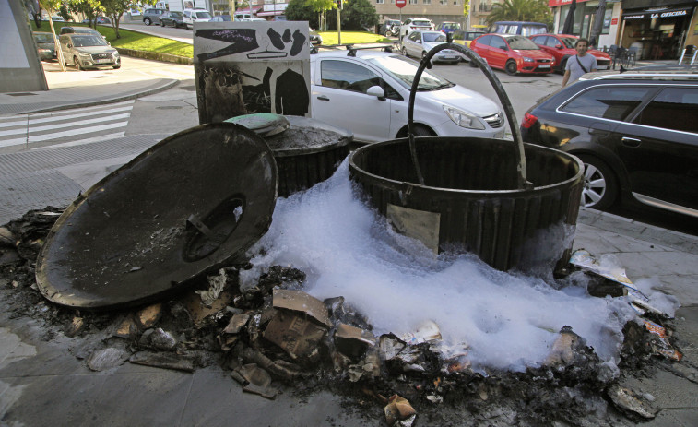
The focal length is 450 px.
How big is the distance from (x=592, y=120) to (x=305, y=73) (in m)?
3.87

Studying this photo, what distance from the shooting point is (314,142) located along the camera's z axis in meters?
4.30

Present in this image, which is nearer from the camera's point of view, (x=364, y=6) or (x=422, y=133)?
(x=422, y=133)

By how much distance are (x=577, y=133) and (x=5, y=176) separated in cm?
784

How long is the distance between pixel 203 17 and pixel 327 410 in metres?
42.0

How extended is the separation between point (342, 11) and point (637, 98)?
137 feet

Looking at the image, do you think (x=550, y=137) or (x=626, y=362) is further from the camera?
(x=550, y=137)

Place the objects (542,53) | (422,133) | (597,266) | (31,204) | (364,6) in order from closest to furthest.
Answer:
(597,266) → (31,204) → (422,133) → (542,53) → (364,6)

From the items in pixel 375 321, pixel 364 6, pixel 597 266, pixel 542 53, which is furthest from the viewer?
pixel 364 6

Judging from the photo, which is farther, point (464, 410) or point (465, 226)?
point (465, 226)

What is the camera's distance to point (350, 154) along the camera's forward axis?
13.2ft

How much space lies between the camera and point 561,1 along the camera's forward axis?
3606cm

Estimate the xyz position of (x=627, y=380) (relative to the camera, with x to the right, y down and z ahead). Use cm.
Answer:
(168, 101, 273)

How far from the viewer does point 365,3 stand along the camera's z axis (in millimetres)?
43594

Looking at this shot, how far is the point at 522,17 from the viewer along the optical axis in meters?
51.6

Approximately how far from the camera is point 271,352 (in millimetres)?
2838

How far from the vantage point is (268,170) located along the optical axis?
3580 millimetres

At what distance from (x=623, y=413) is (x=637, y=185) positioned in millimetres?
3334

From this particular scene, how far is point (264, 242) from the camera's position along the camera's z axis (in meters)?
3.82

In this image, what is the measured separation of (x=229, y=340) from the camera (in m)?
2.93

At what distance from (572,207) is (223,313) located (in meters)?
2.63

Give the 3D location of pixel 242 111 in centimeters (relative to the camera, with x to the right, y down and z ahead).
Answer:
(-152, -147, 649)

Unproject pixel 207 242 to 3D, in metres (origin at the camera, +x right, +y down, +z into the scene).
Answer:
(-1.12, 0.23, 3.58)
